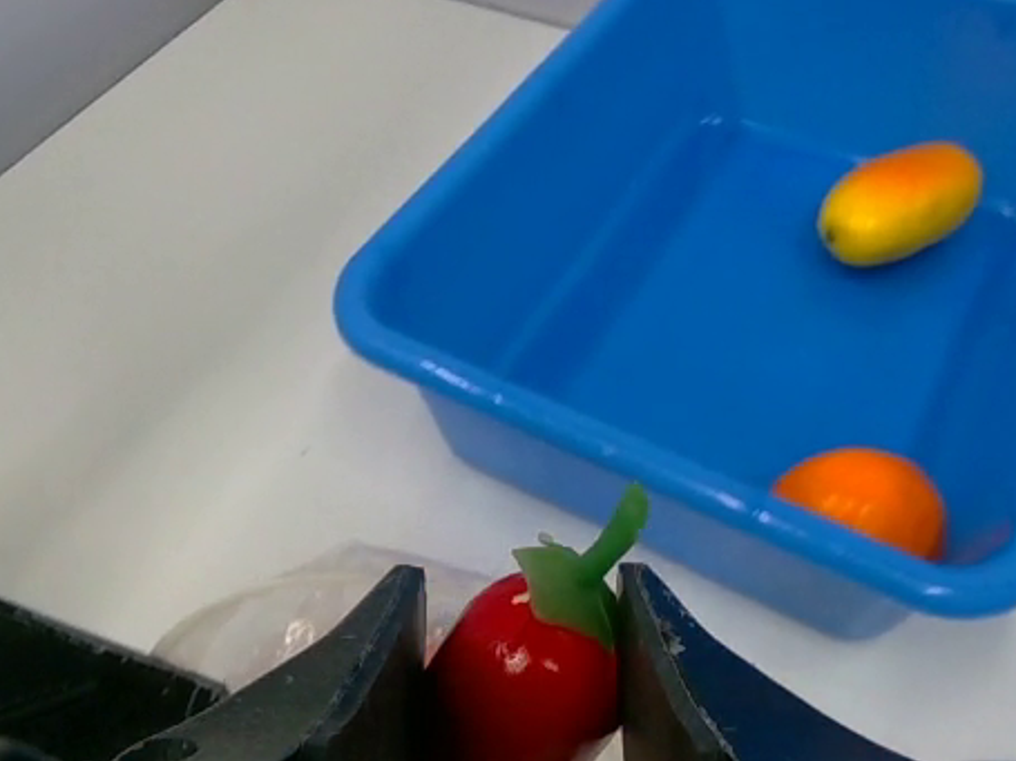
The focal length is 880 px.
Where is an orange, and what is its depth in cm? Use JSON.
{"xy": [874, 492], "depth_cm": 35.8}
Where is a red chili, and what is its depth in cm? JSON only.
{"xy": [523, 679], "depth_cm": 12.5}
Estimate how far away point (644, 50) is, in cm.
52.5
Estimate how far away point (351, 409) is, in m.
0.50
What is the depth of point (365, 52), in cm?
69.8
